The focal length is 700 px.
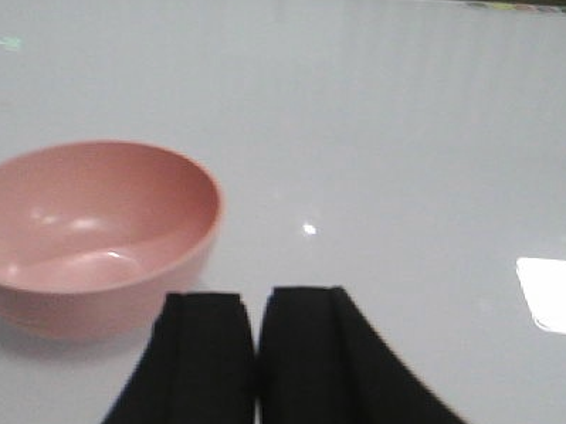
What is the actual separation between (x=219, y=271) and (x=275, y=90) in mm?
263

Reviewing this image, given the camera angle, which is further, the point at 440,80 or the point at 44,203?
the point at 440,80

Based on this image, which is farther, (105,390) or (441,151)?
(441,151)

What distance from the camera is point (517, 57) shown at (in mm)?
733

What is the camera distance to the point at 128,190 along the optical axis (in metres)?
0.402

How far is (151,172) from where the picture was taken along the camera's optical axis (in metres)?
0.400

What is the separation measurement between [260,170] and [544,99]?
0.988 ft

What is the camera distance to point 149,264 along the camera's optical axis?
388 mm

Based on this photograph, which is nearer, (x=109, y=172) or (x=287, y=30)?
(x=109, y=172)

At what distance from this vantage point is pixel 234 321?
111 mm

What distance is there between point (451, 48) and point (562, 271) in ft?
1.212

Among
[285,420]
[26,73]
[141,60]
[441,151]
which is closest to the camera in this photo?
[285,420]

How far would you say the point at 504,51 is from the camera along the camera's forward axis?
0.742 m

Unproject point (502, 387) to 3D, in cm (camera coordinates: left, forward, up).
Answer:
(-10.5, 35.3, -8.3)

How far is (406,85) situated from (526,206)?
0.665 ft

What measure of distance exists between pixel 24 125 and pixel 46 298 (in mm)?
286

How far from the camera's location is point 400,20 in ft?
2.651

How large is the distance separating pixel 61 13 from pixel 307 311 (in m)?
0.724

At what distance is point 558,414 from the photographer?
343 mm

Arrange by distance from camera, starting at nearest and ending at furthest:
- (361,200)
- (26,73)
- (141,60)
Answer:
(361,200)
(26,73)
(141,60)

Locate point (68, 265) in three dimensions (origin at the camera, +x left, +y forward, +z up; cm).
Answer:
(11.8, 38.2, -3.0)

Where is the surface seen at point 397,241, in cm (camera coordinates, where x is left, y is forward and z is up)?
(-7.1, 44.3, -1.8)

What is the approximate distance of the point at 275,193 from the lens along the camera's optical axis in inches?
18.82
